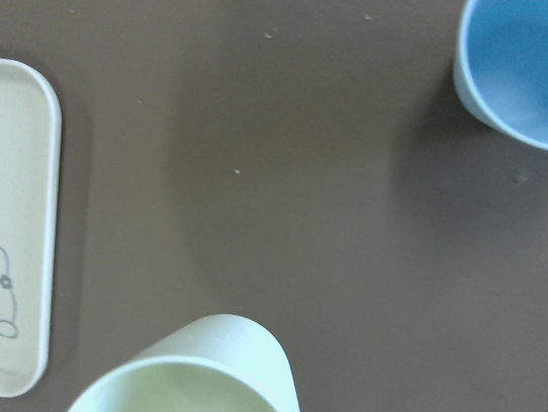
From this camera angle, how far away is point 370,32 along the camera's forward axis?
0.24m

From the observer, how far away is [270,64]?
0.837ft

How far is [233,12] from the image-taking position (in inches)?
10.07

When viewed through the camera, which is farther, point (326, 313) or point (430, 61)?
point (326, 313)

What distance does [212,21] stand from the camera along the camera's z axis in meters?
0.26

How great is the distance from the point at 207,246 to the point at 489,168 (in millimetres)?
159

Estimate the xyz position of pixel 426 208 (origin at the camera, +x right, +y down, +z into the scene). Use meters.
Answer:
(0.080, 0.001, 0.248)

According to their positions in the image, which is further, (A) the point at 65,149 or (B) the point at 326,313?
(A) the point at 65,149

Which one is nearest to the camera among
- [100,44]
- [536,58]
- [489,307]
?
[536,58]

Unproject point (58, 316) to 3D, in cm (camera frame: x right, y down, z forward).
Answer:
(-14.2, 7.3, 30.6)

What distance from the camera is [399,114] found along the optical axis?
0.24 metres

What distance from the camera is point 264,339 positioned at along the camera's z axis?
8.98 inches

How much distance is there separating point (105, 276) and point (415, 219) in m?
0.19

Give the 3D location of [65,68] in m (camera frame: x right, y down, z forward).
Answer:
(-0.128, -0.085, 0.282)

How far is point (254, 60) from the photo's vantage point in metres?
0.26

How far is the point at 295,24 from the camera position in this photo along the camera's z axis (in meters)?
0.25

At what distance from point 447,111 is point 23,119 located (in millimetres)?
253

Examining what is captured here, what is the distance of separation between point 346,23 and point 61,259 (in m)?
0.23

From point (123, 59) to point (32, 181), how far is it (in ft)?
0.33

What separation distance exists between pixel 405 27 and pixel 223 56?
0.10 meters

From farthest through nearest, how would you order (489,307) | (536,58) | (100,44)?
1. (100,44)
2. (489,307)
3. (536,58)

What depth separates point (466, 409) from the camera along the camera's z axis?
257mm
